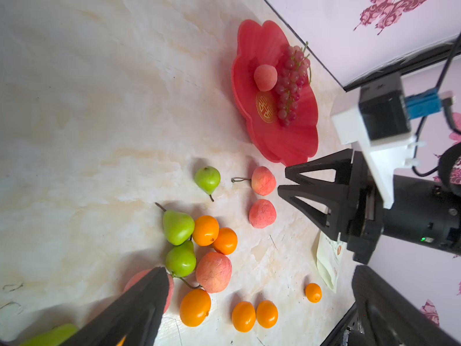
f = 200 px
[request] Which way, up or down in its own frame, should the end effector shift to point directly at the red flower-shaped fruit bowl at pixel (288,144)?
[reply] Move the gripper down.
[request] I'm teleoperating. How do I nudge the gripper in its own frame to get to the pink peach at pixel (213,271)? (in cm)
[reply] Shift 4.8 centimetres to the left, 10.8 centimetres down and 8.6 centimetres forward.
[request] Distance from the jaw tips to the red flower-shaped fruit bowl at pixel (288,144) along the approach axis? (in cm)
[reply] The red flower-shaped fruit bowl is 31.7 centimetres ahead.
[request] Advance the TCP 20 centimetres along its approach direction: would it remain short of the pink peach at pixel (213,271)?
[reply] No
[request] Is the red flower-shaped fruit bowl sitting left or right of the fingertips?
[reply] Pretty sure it's right.
